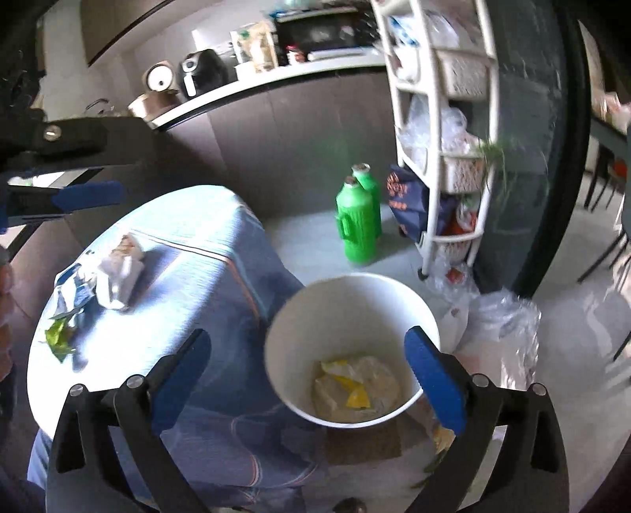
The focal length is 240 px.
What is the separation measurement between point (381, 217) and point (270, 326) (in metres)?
1.027

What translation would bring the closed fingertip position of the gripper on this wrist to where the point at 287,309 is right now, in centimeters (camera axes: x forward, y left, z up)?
(17.4, 2.9, -1.8)

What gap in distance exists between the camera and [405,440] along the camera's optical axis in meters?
0.349

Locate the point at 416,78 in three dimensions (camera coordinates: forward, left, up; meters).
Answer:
(0.441, -0.277, 0.481)

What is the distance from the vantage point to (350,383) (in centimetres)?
38.5

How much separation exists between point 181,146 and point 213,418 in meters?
1.226

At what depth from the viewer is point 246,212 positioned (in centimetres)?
33.1

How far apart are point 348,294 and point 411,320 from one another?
9.6 centimetres

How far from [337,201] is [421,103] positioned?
48.6cm

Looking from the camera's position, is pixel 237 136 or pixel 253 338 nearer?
pixel 253 338

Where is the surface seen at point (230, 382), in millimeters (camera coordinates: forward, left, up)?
(232, 86, -127)

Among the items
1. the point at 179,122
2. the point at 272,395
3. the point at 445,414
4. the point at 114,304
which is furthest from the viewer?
the point at 179,122

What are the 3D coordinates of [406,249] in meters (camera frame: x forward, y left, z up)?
(0.984, -0.415, 0.068)

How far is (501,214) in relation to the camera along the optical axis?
0.553m

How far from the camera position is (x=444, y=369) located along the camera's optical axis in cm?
7.1

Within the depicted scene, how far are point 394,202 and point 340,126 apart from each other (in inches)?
17.00

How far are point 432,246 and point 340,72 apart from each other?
2.589 feet

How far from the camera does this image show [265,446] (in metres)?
0.312

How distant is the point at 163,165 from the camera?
102.2cm

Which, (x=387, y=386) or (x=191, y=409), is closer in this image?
(x=191, y=409)

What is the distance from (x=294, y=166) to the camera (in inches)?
42.56

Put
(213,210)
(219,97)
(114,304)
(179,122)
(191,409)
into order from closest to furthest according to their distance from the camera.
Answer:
(191,409) → (114,304) → (213,210) → (219,97) → (179,122)

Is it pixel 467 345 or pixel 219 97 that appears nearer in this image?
pixel 467 345

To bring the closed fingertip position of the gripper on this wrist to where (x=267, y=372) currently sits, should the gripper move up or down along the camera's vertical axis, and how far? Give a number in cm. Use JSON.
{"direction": "down", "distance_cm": 7.7}

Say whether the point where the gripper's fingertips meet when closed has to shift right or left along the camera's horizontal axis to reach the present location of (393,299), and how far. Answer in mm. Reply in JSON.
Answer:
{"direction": "right", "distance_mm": 110}

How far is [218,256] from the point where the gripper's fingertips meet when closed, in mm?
163

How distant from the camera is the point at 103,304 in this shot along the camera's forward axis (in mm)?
216
